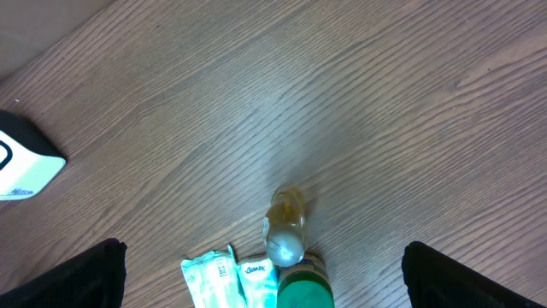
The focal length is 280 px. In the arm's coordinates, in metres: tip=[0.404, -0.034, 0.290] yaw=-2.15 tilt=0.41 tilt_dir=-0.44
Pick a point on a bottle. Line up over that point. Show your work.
Bottle: pixel (285, 228)
Spot straight below the gripper: (284, 173)
Offset right in the picture ~ 0.004 m
Offset up in the picture ~ -0.031 m
Picture right, in the arm's axes = (cos(yaw), sin(yaw)) = (cos(-2.15), sin(-2.15)) = (-0.547, -0.837)
Picture up, in the arm's axes = (-sin(yaw), cos(yaw)) = (0.837, -0.547)
Move = offset right * picture right + offset up * picture up = 0.004 * (-0.547, -0.837) + (-0.031) * (0.837, -0.547) = (-0.028, 0.014) m
Goal = tip + move = (0.404, -0.034) + (-0.028, 0.014) = (0.376, -0.020) m
Distance to move = sqrt((-0.028)**2 + 0.014**2) = 0.031 m
Lined up before moving (within 0.02 m)? 0.031 >= 0.02, so no
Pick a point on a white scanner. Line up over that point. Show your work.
White scanner: pixel (32, 162)
Spot straight below the gripper: (284, 173)
Offset right in the picture ~ -0.339 m
Offset up in the picture ~ 0.012 m
Picture right, in the arm's axes = (cos(yaw), sin(yaw)) = (cos(-2.15), sin(-2.15)) = (-0.547, -0.837)
Picture up, in the arm's axes = (-sin(yaw), cos(yaw)) = (0.837, -0.547)
Move = offset right * picture right + offset up * picture up = -0.339 * (-0.547, -0.837) + 0.012 * (0.837, -0.547) = (0.195, 0.277) m
Goal = tip + move = (0.404, -0.034) + (0.195, 0.277) = (0.599, 0.243) m
Distance to move = sqrt(0.195**2 + 0.277**2) = 0.339 m
Lined up before moving (within 0.02 m)? 0.339 >= 0.02, so no
